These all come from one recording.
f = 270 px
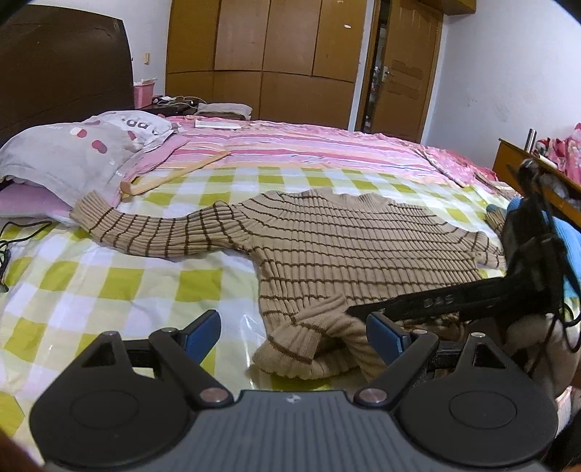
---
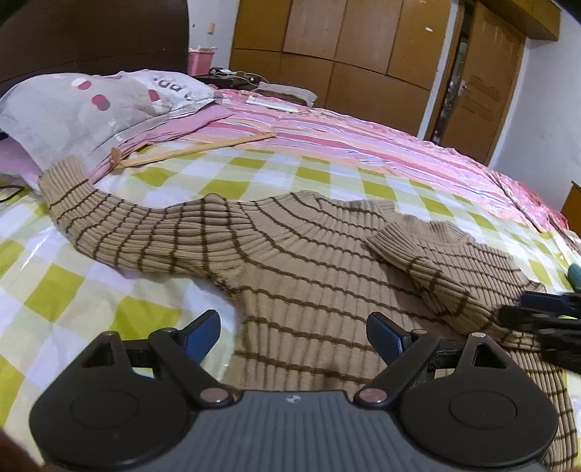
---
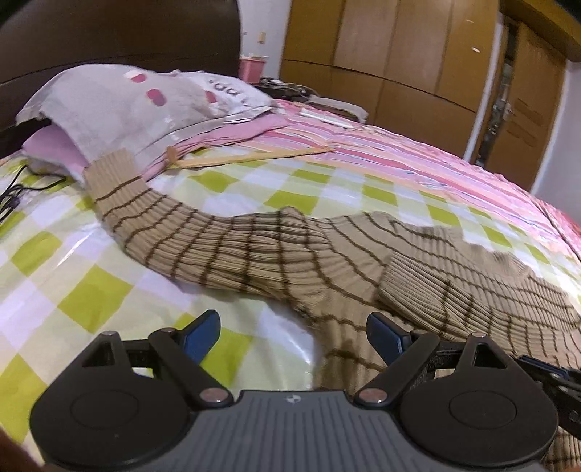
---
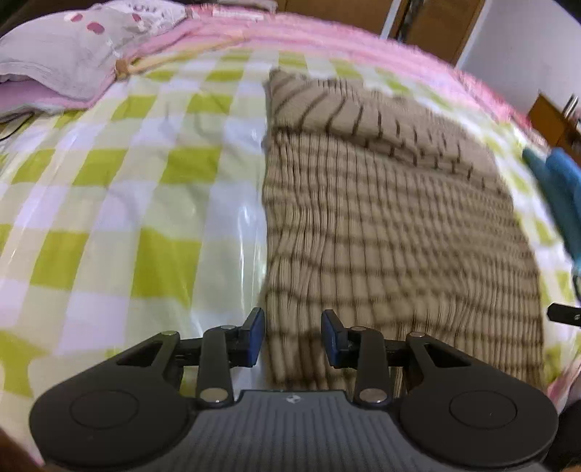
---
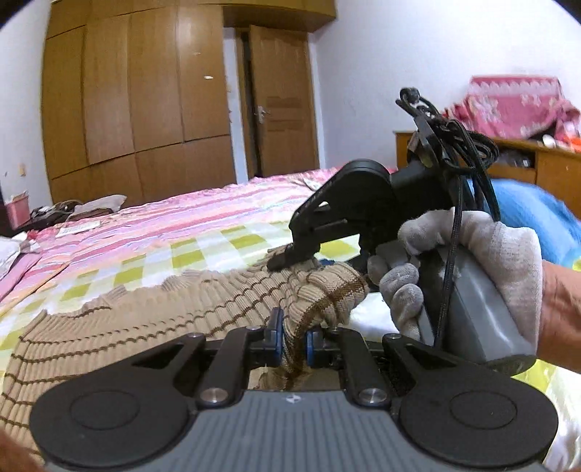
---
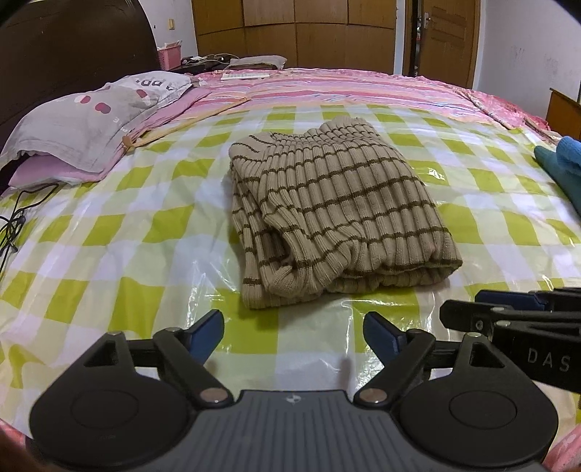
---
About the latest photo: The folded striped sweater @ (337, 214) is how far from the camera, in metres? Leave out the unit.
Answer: 0.22
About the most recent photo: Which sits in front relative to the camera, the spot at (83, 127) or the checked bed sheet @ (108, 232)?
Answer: checked bed sheet @ (108, 232)
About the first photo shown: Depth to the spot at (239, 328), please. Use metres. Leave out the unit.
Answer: 0.27
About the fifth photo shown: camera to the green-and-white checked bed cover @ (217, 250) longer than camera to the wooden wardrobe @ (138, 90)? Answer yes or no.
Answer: no
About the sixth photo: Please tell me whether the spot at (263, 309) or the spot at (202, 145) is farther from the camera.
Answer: spot at (202, 145)
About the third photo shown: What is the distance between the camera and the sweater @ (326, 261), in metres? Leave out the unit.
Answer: 0.21
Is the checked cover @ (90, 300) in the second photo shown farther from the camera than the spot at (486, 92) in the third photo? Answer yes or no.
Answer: no
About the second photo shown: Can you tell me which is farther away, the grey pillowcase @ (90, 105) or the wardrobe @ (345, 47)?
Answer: wardrobe
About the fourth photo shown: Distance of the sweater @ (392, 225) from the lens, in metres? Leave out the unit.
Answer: 0.23
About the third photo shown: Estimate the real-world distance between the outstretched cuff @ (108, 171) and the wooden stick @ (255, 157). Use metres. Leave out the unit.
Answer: 0.26
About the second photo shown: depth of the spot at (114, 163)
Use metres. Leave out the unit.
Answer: 0.33
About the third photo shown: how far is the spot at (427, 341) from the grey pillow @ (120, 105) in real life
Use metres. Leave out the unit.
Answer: 0.43
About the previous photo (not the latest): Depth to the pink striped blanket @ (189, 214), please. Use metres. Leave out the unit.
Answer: 0.81
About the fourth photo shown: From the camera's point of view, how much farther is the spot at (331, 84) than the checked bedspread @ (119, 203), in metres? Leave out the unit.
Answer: 0.16
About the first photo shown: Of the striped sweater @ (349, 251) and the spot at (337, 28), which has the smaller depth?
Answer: striped sweater @ (349, 251)
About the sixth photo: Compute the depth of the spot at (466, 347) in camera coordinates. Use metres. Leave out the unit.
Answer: 0.08
